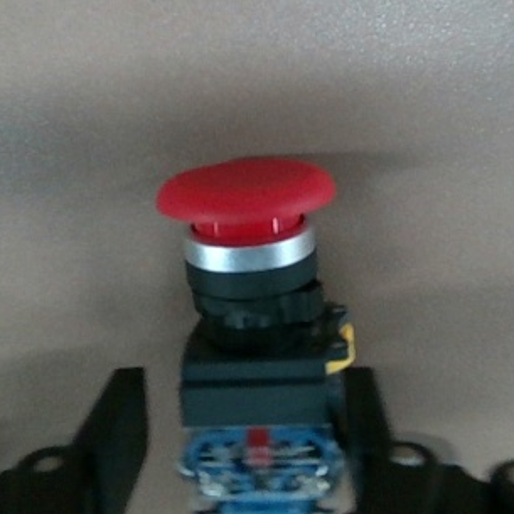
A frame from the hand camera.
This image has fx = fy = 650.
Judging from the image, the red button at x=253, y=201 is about 3.9 cm long.
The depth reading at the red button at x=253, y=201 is 14.4 cm.
